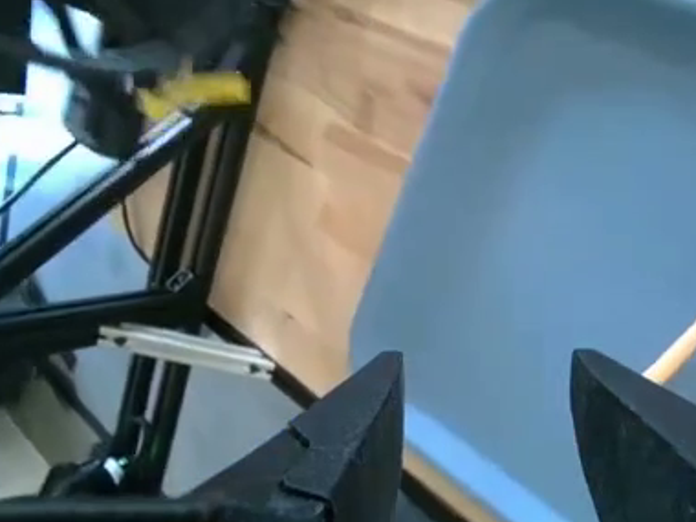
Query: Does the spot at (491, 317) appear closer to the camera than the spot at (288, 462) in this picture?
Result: nope
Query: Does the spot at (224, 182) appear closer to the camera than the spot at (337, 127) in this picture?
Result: nope
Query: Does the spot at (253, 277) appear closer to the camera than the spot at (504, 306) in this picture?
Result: nope
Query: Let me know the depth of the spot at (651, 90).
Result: 33.4 cm
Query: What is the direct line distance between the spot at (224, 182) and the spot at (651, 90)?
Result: 38.5 cm
